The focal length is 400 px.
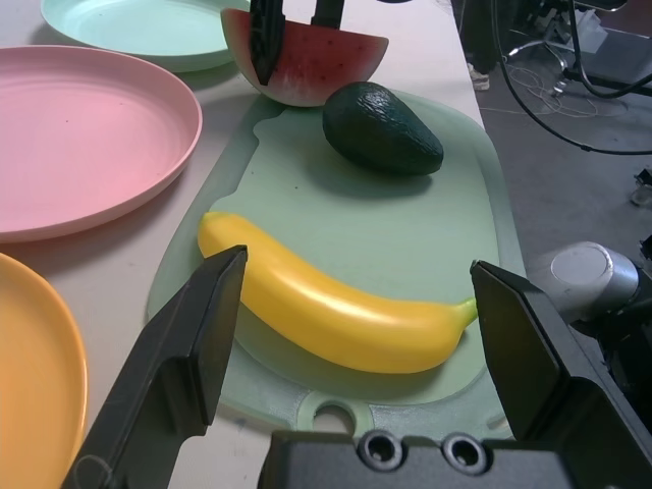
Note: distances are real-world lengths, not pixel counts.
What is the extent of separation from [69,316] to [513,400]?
0.553 feet

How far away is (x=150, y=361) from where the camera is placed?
7.7 cm

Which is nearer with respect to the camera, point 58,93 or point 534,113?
point 58,93

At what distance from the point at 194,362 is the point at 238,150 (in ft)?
0.80

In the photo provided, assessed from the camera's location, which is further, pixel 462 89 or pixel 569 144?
pixel 569 144

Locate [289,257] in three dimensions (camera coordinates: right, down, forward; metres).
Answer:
(-0.017, 0.005, 0.197)

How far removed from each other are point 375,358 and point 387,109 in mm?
175

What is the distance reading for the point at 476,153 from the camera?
346mm

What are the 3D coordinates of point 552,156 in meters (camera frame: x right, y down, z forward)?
(1.018, -0.407, 1.792)

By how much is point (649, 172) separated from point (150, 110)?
6.348ft

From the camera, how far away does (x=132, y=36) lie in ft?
1.26

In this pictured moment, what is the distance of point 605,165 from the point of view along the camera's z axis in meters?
1.78

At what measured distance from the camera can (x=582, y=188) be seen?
1650 mm

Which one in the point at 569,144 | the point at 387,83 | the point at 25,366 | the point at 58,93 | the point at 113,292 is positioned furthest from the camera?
the point at 569,144

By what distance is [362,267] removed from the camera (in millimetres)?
243

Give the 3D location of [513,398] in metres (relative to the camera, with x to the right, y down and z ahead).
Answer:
(0.045, 0.036, 0.096)

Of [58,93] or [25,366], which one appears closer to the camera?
[25,366]

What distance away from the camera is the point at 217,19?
443 millimetres

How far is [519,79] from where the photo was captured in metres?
2.26

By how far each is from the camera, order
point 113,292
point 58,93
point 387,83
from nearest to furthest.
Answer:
1. point 113,292
2. point 58,93
3. point 387,83

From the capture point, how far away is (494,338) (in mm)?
108

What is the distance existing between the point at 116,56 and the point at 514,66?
102.04 inches

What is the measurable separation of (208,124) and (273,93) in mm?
57
